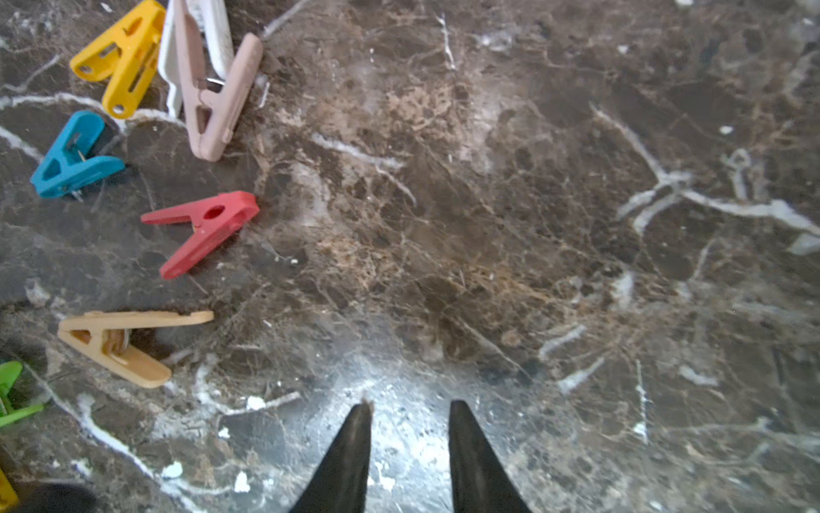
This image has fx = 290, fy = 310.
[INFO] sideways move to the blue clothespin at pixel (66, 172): 6.9 inches left.
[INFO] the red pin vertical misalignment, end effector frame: 1.6 inches up.
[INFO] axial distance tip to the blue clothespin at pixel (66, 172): 3.3 inches.
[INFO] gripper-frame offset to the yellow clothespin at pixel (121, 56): 6.0 inches left, 4.2 inches up, 4.5 inches forward.
